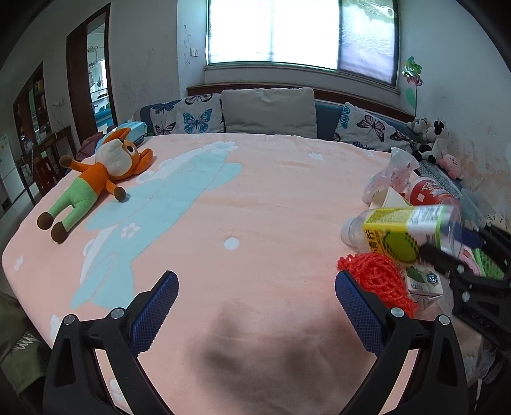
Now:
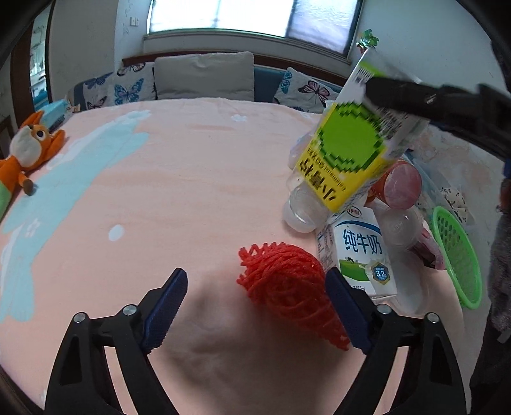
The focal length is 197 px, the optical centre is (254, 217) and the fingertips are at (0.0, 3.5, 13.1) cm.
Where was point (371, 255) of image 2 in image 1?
[426, 266]
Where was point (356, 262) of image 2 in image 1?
[416, 269]
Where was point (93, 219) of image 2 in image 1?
[205, 231]
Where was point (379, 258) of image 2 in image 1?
[430, 268]
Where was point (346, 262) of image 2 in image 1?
[410, 269]
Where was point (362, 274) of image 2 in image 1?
[420, 277]
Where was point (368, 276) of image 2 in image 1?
[424, 280]
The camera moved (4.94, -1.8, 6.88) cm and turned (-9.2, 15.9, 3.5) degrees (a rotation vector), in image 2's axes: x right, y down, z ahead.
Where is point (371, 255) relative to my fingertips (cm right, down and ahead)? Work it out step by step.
In image 1: (426, 266)
Lens distortion: too large to triangulate
Depth by eye ≈ 15.6 cm
Right of the camera ≈ 10.8 cm
Down from the camera ≈ 3.5 cm
From the fingertips = (right, down, depth) - fingertips = (10.8, 3.5, 15.6) - (0.0, 3.5, 13.1) = (10.8, 0.0, 2.5) cm
Is that point where the fingertips would close? no
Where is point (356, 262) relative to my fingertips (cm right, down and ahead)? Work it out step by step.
In image 1: (416, 269)
Lens distortion: too large to triangulate
Depth by eye ≈ 14.9 cm
Right of the camera ≈ 8.6 cm
Down from the camera ≈ 3.9 cm
From the fingertips = (right, down, depth) - fingertips = (8.6, 3.9, 14.9) - (0.0, 3.5, 13.1) = (8.6, 0.4, 1.8) cm
Is that point where the fingertips would close? no
